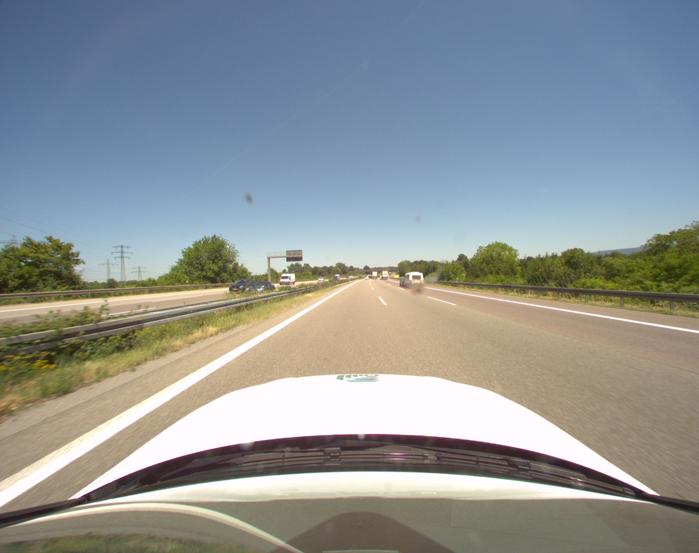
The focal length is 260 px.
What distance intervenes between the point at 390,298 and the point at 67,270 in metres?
29.4

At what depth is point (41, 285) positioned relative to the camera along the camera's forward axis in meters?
21.8

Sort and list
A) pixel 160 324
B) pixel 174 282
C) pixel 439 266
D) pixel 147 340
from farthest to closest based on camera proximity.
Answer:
pixel 439 266 → pixel 174 282 → pixel 160 324 → pixel 147 340

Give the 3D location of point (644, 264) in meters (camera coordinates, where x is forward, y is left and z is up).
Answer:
(17.01, -18.90, 0.65)

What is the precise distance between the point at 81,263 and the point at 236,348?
105 feet

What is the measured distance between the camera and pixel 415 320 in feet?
29.7

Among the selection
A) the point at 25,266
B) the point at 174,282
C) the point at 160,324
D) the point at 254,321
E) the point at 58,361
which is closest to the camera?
the point at 58,361

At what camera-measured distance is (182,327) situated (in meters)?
7.71

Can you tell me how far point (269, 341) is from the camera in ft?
20.8

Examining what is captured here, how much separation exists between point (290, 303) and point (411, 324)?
8.35 meters

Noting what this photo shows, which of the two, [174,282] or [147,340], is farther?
[174,282]

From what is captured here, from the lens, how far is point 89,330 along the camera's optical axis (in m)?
4.94

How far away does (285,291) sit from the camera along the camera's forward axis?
17278 millimetres

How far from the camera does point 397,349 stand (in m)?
5.51

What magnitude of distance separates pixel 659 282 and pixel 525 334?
1485cm

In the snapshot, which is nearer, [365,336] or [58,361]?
[58,361]

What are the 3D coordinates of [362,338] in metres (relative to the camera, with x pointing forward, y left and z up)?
(6.47, -0.21, -1.54)

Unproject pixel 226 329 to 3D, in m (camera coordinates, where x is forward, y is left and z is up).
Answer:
(7.94, 3.89, -1.63)

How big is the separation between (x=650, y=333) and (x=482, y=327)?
4.03 metres

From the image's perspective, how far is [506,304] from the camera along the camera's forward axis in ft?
46.5

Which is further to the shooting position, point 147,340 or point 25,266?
point 25,266

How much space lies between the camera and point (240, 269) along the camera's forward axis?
58.4m

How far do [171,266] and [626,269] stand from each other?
5441 centimetres
